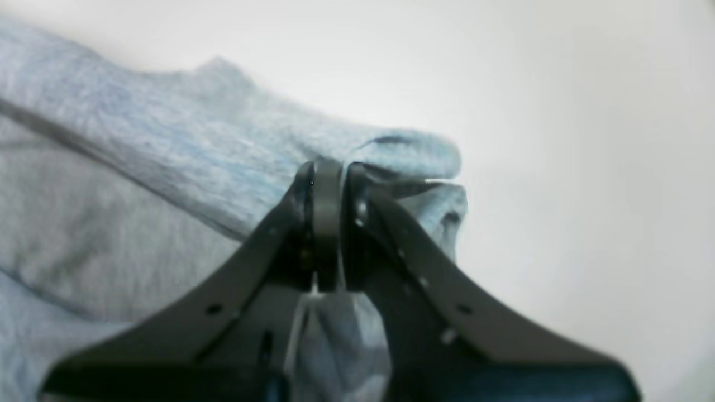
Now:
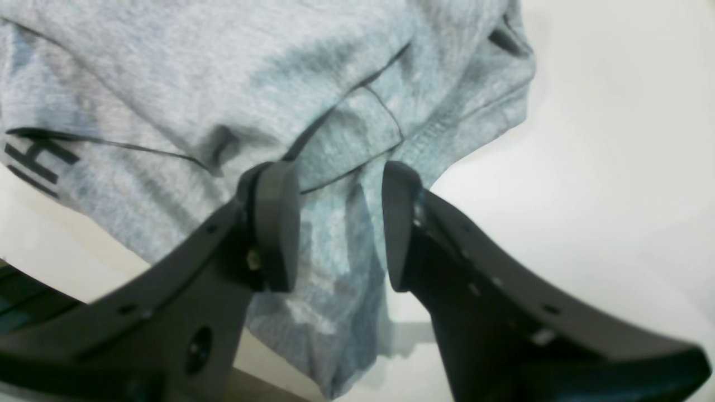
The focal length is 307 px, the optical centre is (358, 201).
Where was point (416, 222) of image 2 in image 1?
on the gripper
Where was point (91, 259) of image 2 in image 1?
out of view
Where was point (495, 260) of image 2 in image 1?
on the gripper
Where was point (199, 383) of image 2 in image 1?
on the gripper
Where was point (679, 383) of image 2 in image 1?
on the gripper
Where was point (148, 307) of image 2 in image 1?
on the gripper
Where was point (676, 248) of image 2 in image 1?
out of view
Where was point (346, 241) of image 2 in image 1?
out of view
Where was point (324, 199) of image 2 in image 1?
out of view
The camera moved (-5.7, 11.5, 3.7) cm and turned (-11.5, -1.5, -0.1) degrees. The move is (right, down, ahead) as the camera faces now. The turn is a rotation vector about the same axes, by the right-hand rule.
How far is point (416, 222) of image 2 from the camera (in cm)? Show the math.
Match in image 1: it moves with the camera, so can't triangulate
Estimated depth ≈ 8.3 cm
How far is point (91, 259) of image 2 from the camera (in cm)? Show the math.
Match in image 1: out of view, so can't triangulate
Estimated depth ≈ 16.8 cm
